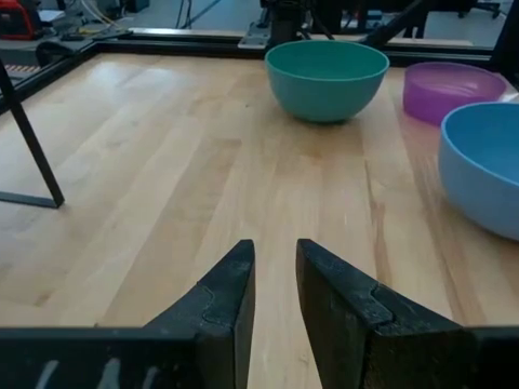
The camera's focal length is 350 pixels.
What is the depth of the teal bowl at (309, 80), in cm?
38.7
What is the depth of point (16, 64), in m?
3.020
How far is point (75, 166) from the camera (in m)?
0.380
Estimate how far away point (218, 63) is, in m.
0.618
